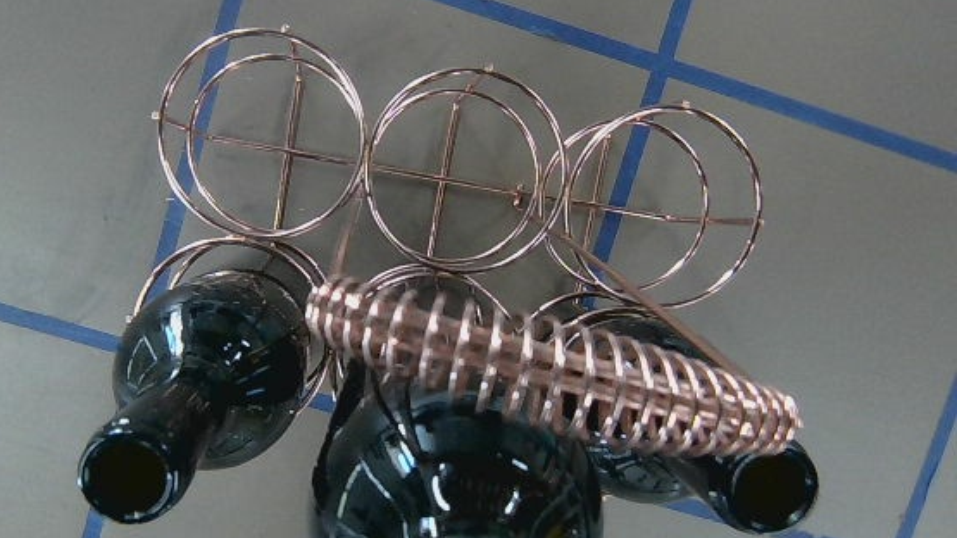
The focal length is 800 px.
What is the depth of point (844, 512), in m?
0.49
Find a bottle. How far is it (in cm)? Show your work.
Position in the image: (211, 356)
Edges: (138, 315), (231, 464)
Apparent size = sqrt((231 - 138)^2 + (464 - 315)^2) = 176 px
Real size ≈ 6.5 cm
Distance from the camera = focal length * real size / apparent size = 800 * 6.5 / 176 = 29.5 cm
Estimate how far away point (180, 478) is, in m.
0.21
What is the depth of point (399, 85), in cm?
44.0
